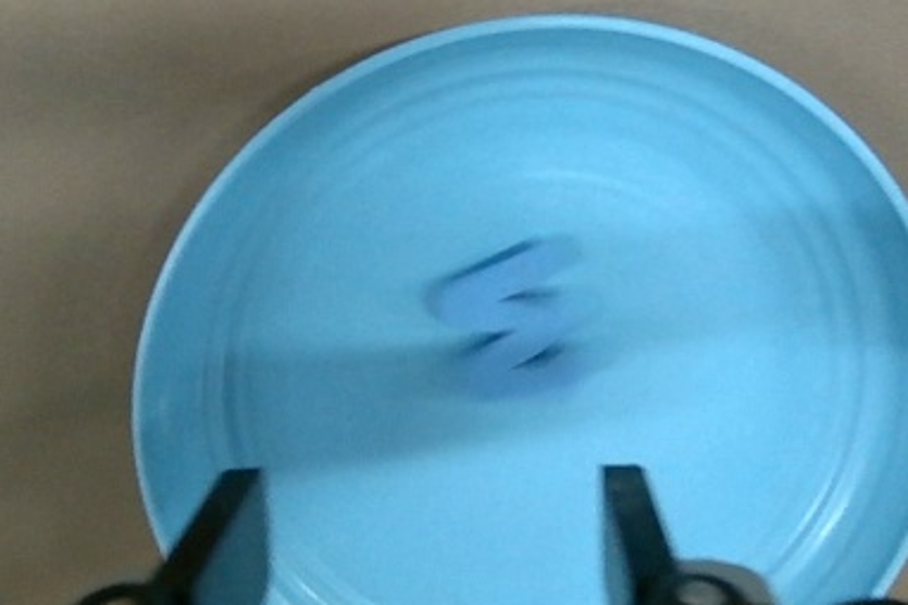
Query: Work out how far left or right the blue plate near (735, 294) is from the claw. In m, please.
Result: 0.074 m to the right or so.
